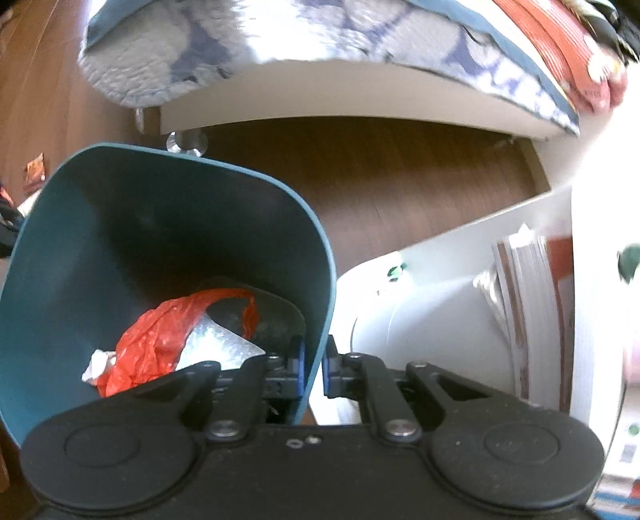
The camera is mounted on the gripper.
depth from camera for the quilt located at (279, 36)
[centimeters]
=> 16.3 centimeters
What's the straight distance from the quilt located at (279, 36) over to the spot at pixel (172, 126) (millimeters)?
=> 159 millimeters
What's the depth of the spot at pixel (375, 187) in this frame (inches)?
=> 23.6 inches
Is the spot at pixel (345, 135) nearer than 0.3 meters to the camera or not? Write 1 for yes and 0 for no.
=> 0
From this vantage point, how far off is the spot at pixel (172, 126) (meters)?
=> 0.260 meters
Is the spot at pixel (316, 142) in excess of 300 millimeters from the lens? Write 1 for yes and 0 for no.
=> 1
